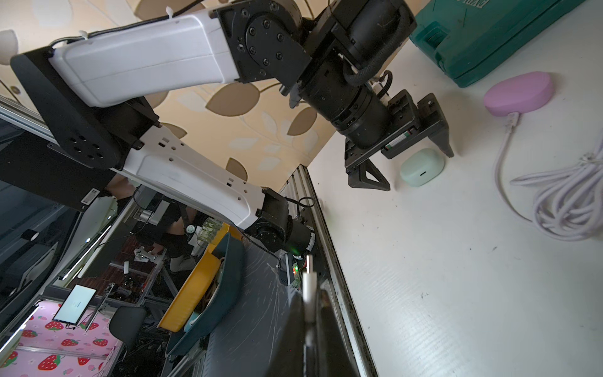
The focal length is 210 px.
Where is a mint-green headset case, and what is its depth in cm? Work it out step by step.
Pixel: (423, 166)
Opposite edges: (413, 153), (431, 179)
Size in pixels = √((431 − 413)² + (179 − 153)²) = 32 px
Real size ≈ 4.4 cm
Depth = focal length × real size / size in pixels = 210 × 4.4 / 32 = 28.9 cm
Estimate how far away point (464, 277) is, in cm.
21.9
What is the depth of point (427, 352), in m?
0.216
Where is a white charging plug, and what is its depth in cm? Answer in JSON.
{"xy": [308, 277], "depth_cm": 8.9}
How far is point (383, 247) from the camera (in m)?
0.310
